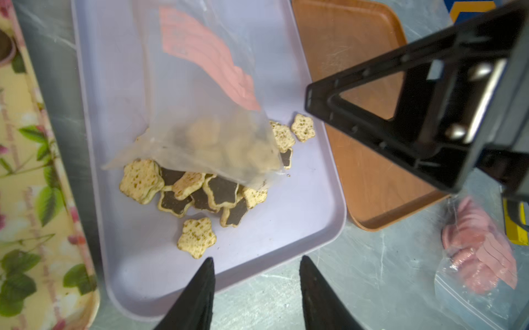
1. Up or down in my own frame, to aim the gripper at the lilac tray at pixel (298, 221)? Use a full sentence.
To aim directly at the lilac tray at pixel (298, 221), the end effector must shift, in its own frame, down.
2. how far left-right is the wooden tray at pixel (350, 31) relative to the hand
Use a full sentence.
The left/right gap between the gripper fingers and the wooden tray at pixel (350, 31) measures 14.0 centimeters to the right.
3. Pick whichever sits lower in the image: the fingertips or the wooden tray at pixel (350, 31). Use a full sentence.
In the image, the fingertips appear lower than the wooden tray at pixel (350, 31).
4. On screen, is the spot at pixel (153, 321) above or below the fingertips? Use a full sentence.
The spot at pixel (153, 321) appears below the fingertips in the 2D image.
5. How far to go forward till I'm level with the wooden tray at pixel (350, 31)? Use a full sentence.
Along where the gripper points, the separation between its tips and the wooden tray at pixel (350, 31) is 27.6 centimeters.
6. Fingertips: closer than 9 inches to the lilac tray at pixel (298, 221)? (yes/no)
Yes
